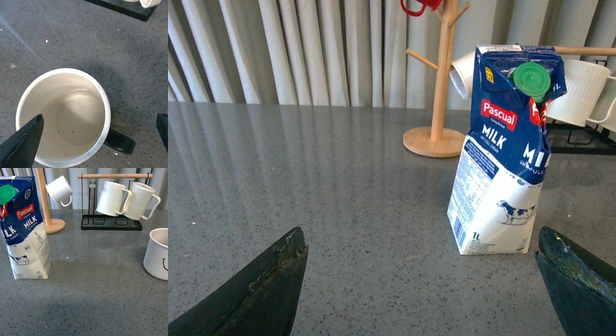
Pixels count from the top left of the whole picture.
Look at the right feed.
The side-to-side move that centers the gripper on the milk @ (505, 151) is 90 millimeters to the right.
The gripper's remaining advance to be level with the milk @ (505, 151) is 141 millimeters.
